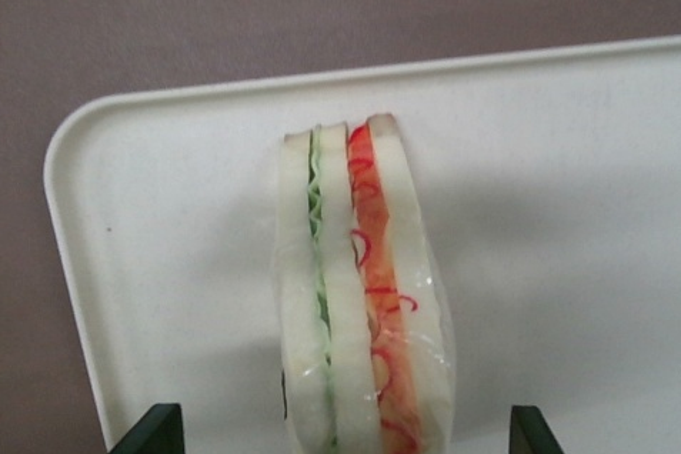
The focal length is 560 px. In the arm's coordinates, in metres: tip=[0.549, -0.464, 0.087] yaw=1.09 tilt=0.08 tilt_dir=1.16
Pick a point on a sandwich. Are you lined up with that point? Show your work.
Sandwich: pixel (359, 329)
Spot straight below the gripper: (351, 413)
Gap right in the image: about 0.003 m
Gap up in the image: about 0.025 m
Image right, in the arm's axes = (cos(yaw), sin(yaw)) = (cos(1.09), sin(1.09)) = (0.462, 0.887)
Image up, in the arm's axes = (-sin(yaw), cos(yaw)) = (-0.887, 0.462)
Move = gap right * image right + gap up * image up = 0.003 * (0.462, 0.887) + 0.025 * (-0.887, 0.462) = (-0.021, 0.014) m
Goal = tip + move = (0.549, -0.464) + (-0.021, 0.014) = (0.528, -0.450) m
Distance to move = sqrt((-0.021)^2 + 0.014^2) = 0.025 m
Lined up (within 0.02 m)? 0.025 >= 0.02, so no
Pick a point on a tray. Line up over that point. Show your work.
Tray: pixel (646, 244)
Spot straight below the gripper: (351, 413)
Gap right in the image: about 0.135 m
Gap up in the image: about 0.033 m
Image right, in the arm's axes = (cos(yaw), sin(yaw)) = (cos(1.09), sin(1.09)) = (0.462, 0.887)
Image up, in the arm's axes = (-sin(yaw), cos(yaw)) = (-0.887, 0.462)
Move = gap right * image right + gap up * image up = 0.135 * (0.462, 0.887) + 0.033 * (-0.887, 0.462) = (0.033, 0.135) m
Goal = tip + move = (0.549, -0.464) + (0.033, 0.135) = (0.582, -0.329) m
Distance to move = sqrt(0.033^2 + 0.135^2) = 0.139 m
Lined up already (within 0.02 m)? 0.139 >= 0.02, so no
